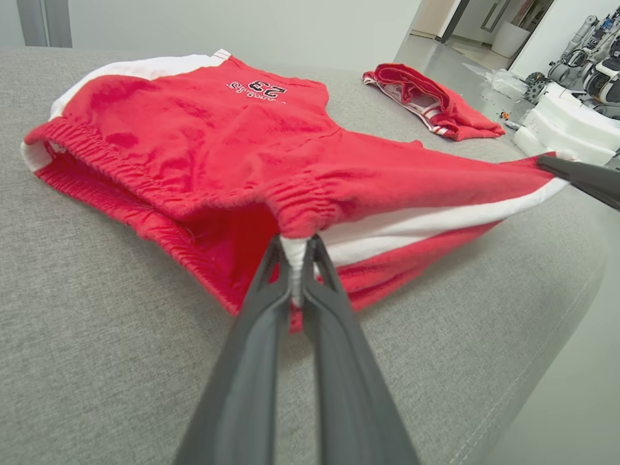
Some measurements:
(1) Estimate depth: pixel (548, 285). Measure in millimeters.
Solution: approximately 309 mm
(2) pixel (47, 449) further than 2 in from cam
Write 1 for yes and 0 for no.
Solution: 1
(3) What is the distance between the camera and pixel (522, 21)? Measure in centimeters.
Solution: approximately 470.9 cm
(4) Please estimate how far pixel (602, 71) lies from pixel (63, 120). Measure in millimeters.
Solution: approximately 3173 mm
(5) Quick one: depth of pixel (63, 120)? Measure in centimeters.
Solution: approximately 17.0 cm
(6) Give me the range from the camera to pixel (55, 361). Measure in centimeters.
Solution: approximately 12.0 cm
